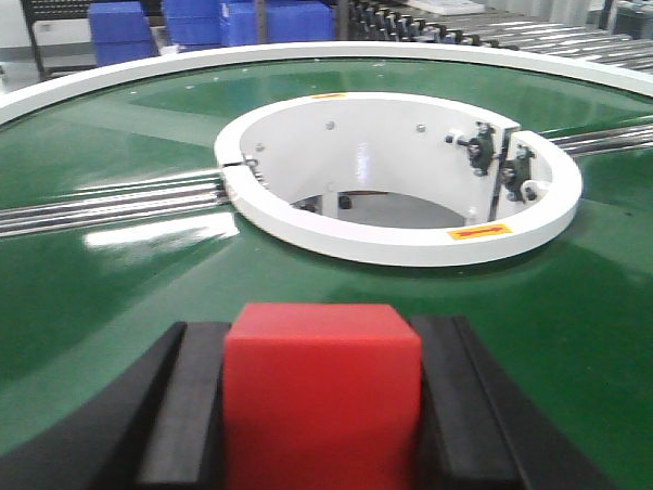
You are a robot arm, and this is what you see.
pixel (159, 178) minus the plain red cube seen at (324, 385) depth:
32.1 inches
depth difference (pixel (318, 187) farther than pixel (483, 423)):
46.3 inches
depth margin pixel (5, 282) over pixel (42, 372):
5.0 inches
